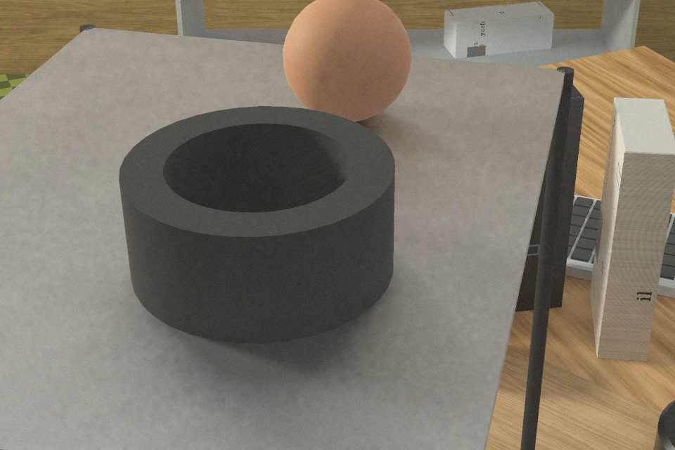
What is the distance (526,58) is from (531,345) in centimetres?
159.6

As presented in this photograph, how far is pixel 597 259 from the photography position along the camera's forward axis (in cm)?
97.8

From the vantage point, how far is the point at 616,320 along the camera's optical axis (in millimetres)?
919

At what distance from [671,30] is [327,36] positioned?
3146 mm

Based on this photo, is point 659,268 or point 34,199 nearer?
point 34,199

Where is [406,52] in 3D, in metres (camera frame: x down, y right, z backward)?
(-0.087, 0.035, -0.580)

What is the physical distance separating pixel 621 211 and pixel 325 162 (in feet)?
1.429

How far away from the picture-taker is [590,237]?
3.512ft

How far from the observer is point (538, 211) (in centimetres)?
94.6

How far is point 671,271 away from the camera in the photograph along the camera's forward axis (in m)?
1.020

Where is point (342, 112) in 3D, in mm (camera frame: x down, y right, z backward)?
(-57, 3, -579)

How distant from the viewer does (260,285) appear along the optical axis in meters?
0.426

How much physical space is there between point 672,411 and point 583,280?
8.96 inches

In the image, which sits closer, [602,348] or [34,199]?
[34,199]

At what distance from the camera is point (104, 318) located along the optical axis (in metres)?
0.455

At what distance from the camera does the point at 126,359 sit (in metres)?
0.432

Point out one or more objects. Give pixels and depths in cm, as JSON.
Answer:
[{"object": "box", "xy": [632, 227], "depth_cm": 87.3}]

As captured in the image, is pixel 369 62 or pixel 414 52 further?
pixel 414 52
